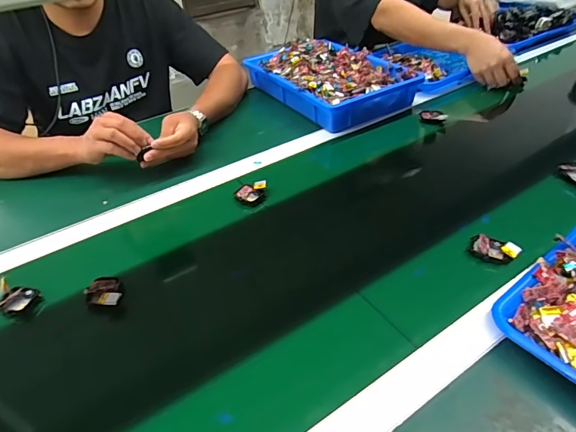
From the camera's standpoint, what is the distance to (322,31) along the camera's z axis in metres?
1.249

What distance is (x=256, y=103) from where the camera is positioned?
92.9 centimetres

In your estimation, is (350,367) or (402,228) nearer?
(350,367)

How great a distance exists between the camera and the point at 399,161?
1440 mm

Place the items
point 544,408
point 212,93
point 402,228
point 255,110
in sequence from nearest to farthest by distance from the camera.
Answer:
point 544,408, point 212,93, point 255,110, point 402,228

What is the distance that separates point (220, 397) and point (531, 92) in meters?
1.713

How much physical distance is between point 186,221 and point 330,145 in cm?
45.0

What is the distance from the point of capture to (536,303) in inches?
16.72

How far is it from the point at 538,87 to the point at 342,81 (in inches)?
44.94

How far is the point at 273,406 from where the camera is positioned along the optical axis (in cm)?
38.5

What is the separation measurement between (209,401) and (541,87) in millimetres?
1709

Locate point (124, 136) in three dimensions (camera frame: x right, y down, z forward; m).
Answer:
(-0.260, -0.127, 0.619)

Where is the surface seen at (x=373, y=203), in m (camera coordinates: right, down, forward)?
(0.472, -0.068, 2.187)

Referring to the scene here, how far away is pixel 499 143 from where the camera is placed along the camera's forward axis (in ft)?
5.657

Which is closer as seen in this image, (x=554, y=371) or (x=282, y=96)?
(x=554, y=371)

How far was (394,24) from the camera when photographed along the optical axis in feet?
3.189

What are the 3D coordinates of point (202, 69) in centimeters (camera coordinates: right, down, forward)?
(-20.7, -35.3, 94.4)

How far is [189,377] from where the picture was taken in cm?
93.4

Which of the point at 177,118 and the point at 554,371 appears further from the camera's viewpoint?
the point at 177,118

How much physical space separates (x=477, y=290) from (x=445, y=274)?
0.039 metres

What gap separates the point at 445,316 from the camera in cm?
44.7

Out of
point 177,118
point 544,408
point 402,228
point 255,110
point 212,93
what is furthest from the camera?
point 402,228

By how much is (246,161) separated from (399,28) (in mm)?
563
